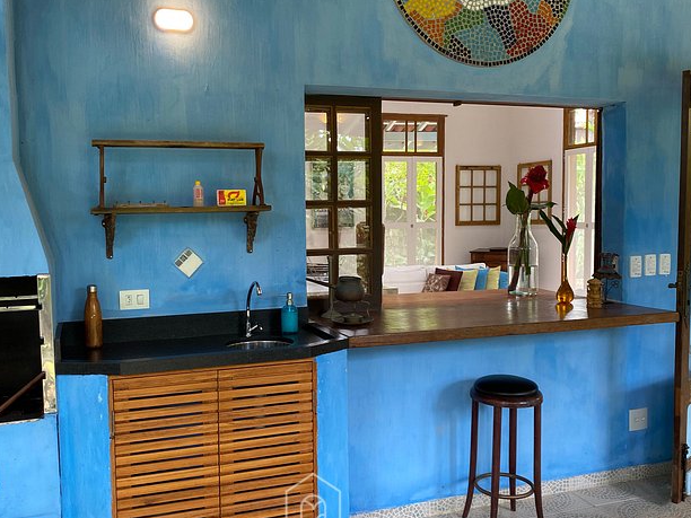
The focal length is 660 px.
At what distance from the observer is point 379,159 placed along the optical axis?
10.8ft

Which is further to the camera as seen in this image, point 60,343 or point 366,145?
point 366,145

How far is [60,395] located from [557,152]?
7.57 m

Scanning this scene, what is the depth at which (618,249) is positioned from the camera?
3644mm

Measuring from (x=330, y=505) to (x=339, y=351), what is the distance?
0.61 meters

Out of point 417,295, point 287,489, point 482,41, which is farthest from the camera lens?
point 417,295

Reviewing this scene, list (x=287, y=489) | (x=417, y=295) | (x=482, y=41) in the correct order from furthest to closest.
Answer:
1. (x=417, y=295)
2. (x=482, y=41)
3. (x=287, y=489)

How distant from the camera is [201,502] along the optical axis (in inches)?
95.0

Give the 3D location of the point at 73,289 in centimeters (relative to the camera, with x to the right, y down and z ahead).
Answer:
(-111, 12, 265)

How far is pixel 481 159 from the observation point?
9489 millimetres

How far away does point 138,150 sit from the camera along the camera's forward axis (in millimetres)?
2705

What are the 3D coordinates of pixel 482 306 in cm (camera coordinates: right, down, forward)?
(70, 24, 344)

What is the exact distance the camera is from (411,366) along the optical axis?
3.23 meters

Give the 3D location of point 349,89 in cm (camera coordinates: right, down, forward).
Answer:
(2, -78, 305)

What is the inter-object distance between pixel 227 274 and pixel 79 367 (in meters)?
0.80

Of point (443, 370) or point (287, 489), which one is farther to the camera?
point (443, 370)

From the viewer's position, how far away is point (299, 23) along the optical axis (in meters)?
2.89

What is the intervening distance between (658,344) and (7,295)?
3.33 metres

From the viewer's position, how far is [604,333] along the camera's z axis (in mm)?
3633

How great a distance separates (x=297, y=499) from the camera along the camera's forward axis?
2.55 meters

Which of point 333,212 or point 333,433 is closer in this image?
point 333,433

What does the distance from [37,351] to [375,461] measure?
1.61 metres

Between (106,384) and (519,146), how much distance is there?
8.12 metres
